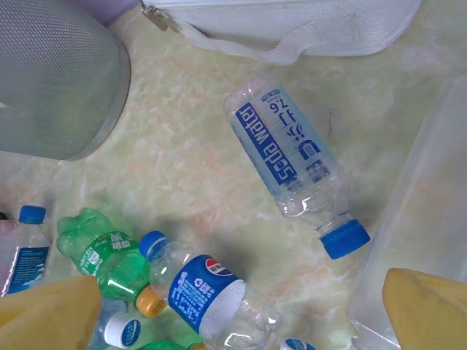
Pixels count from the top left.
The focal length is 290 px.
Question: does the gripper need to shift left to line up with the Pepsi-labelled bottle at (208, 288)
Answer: yes

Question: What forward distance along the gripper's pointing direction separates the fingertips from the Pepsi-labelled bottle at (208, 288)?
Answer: 10.0cm

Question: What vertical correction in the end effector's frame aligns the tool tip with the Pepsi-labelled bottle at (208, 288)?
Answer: down: 10.6cm

